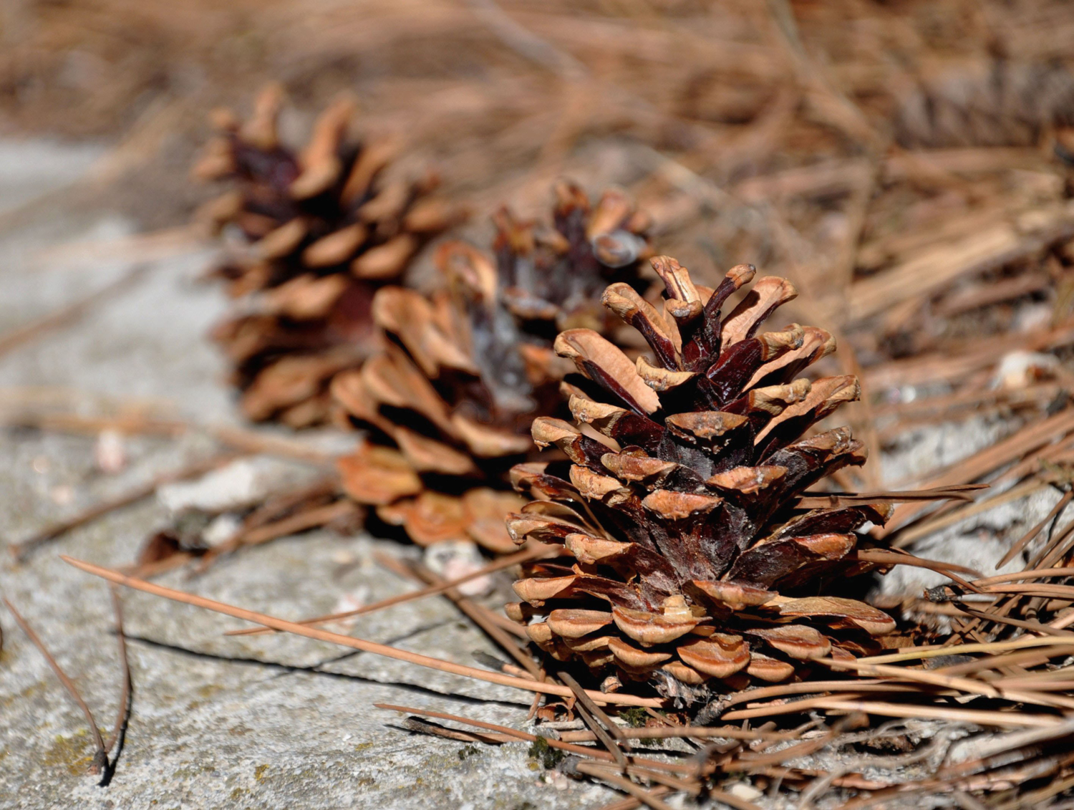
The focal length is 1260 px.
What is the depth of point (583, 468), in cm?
20.0
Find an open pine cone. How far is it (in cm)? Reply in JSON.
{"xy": [694, 495], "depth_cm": 19.0}
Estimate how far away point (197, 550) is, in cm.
26.4
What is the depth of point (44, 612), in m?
0.242
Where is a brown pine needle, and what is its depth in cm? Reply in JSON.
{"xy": [352, 640], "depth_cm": 21.6}
